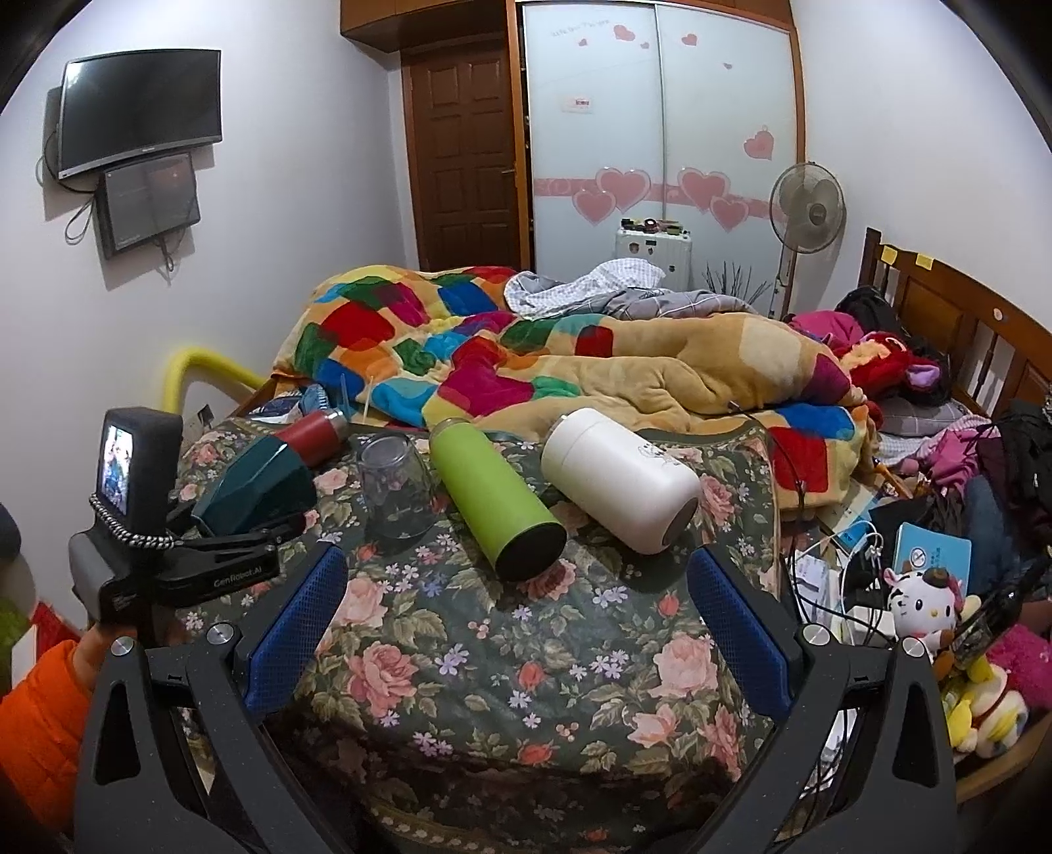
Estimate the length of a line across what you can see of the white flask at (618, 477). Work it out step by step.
Physical span ≈ 7.9 cm
Endpoints: (593, 517), (643, 439)
Span in the image = √((643 - 593)² + (517 - 439)²) = 93 px
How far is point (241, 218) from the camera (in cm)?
124.3
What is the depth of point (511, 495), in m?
0.33
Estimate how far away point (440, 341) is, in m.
0.95
